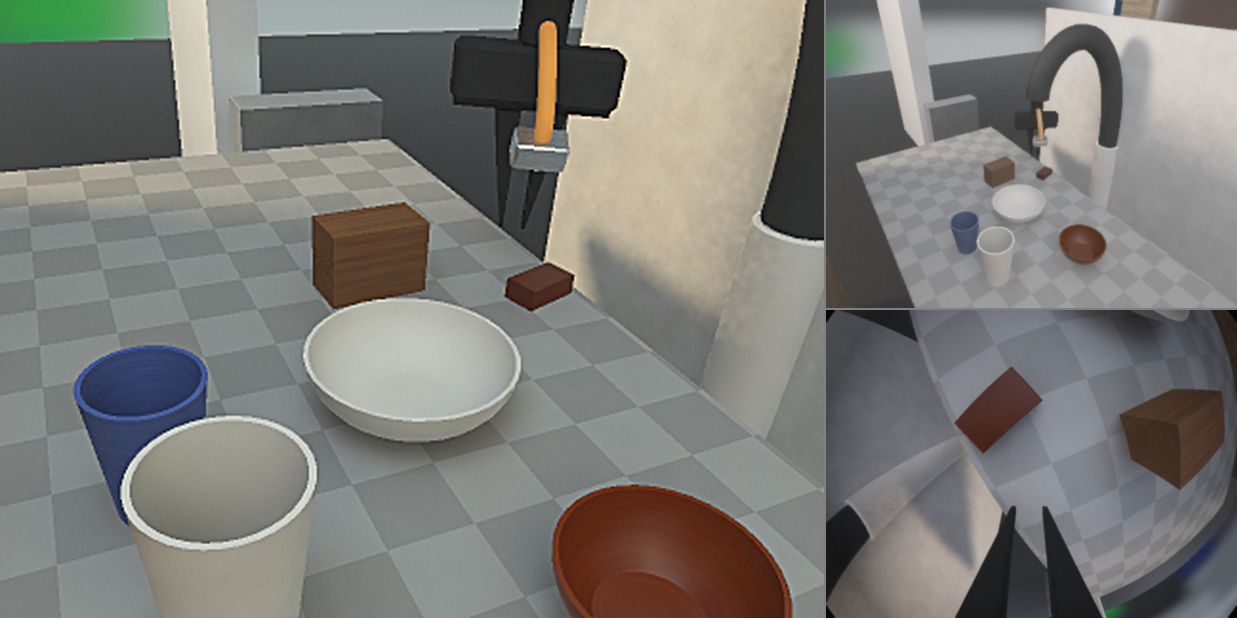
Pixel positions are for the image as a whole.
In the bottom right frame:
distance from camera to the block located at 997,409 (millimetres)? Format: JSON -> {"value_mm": 93}
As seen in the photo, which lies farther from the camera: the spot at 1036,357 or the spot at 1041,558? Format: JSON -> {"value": "spot at 1041,558"}
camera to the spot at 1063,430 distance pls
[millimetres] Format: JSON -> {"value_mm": 119}
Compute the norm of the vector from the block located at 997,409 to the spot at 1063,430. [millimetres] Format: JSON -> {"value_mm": 54}
